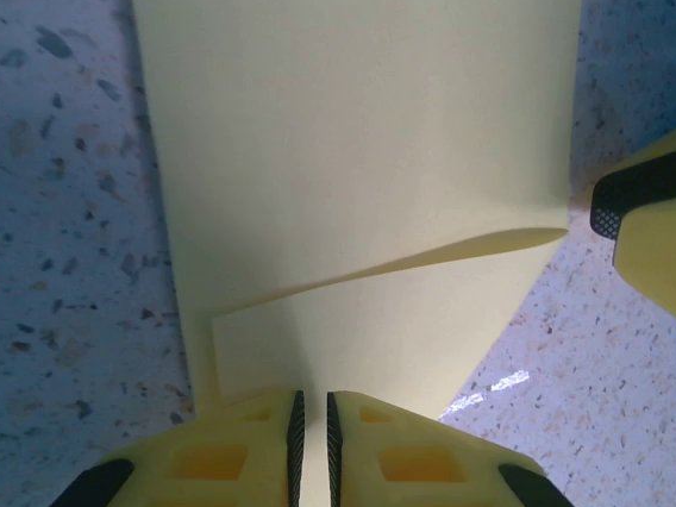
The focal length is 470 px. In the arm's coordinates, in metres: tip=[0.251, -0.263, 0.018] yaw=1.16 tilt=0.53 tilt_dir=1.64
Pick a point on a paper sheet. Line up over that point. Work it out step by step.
Paper sheet: at (361, 114)
Spot straight below the gripper: (298, 392)
Gap right in the picture ~ 0.015 m
Gap up in the picture ~ 0.059 m
Picture right, in the arm's axes = (cos(yaw), sin(yaw)) = (cos(1.16), sin(1.16)) = (0.399, 0.917)
Picture up, in the arm's axes = (-sin(yaw), cos(yaw)) = (-0.917, 0.399)
Move = gap right * picture right + gap up * picture up = 0.015 * (0.399, 0.917) + 0.059 * (-0.917, 0.399) = (-0.048, 0.037) m
Goal = tip + move = (0.251, -0.263) + (-0.048, 0.037) = (0.203, -0.226) m
Length of the move = sqrt((-0.048)**2 + 0.037**2) = 0.061 m
Lined up before moving (within 0.02 m)? 0.061 >= 0.02, so no
